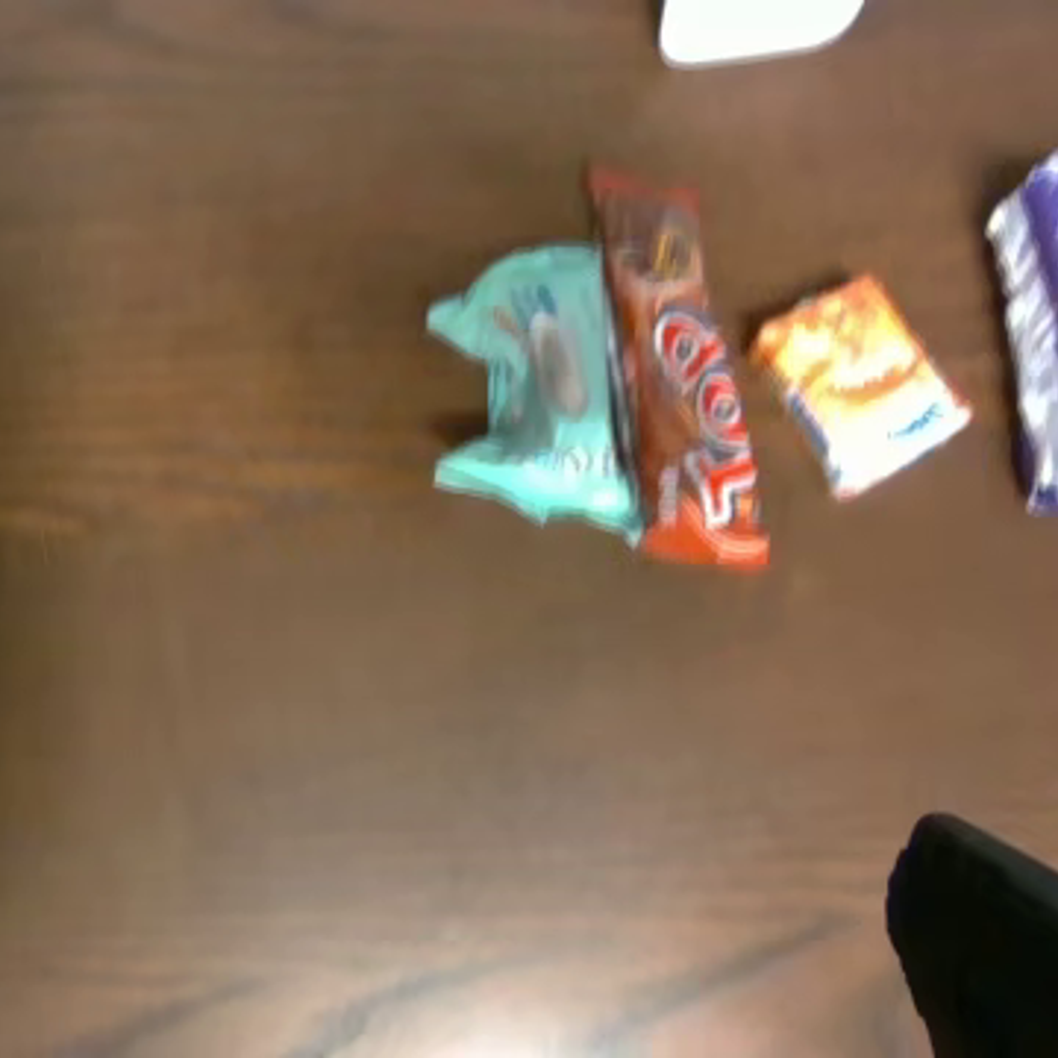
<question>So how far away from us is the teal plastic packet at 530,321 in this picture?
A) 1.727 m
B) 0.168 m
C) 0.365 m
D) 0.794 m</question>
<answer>C)</answer>
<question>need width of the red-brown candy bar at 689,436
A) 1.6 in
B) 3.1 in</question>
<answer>A)</answer>
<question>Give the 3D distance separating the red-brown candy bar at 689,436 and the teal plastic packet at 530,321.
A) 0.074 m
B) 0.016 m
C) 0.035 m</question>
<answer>A)</answer>
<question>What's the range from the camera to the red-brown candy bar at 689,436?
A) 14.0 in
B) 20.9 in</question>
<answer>A)</answer>
